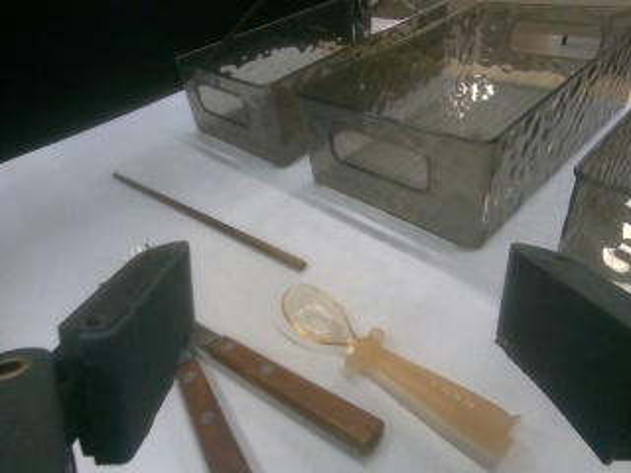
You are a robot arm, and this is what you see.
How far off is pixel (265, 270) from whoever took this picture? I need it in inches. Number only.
11.2

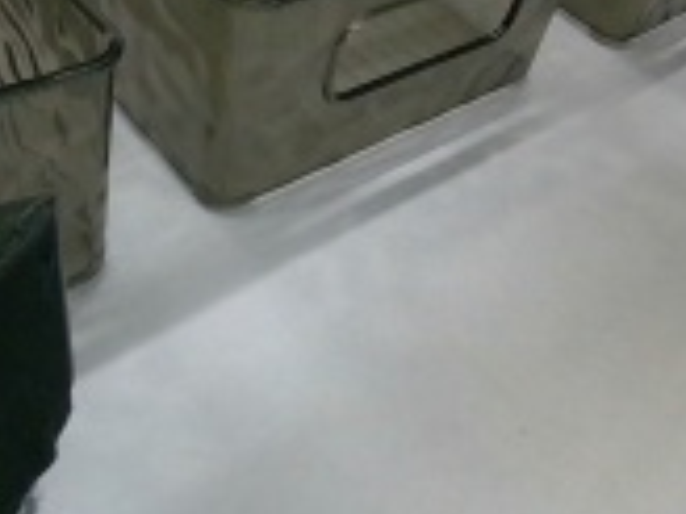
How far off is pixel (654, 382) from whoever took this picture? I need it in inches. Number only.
10.3

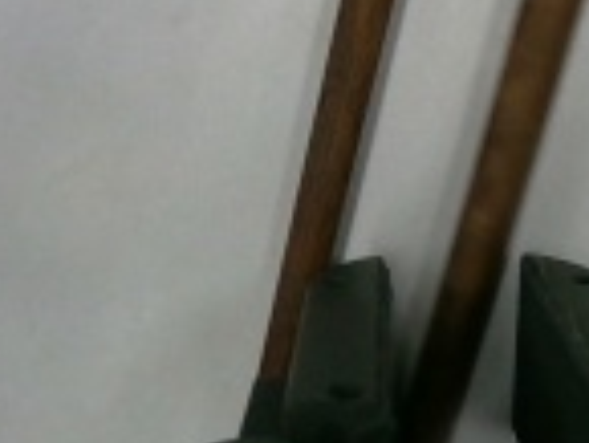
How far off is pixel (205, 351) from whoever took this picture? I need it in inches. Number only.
4.5

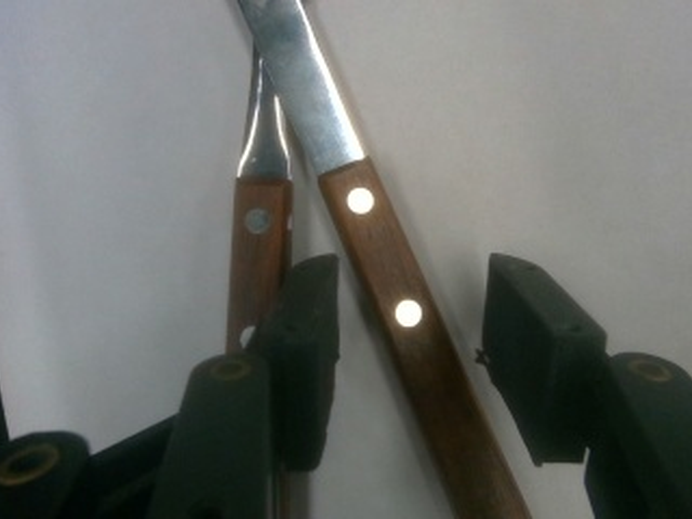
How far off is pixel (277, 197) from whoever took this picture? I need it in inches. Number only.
4.3

